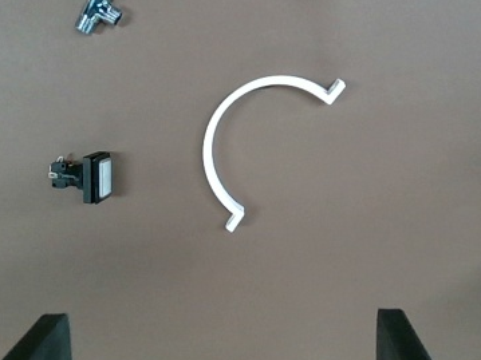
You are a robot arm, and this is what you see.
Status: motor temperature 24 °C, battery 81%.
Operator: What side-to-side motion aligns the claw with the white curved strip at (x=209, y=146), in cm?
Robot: left 4.2 centimeters
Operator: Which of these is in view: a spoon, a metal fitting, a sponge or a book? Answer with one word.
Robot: fitting
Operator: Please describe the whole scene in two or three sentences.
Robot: Several small parts lie spread out on a plain brownish-grey surface, including a white curved piece, a small black device with a pale face, and a shiny metal fitting at the top edge. Two dark gripper fingers show at the bottom corners.
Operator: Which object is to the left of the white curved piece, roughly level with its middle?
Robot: A small black device with a pale rectangular face is to the left of the white curved piece.
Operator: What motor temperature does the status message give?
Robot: 24 °C
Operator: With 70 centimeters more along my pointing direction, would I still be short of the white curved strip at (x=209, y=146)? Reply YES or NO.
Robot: NO
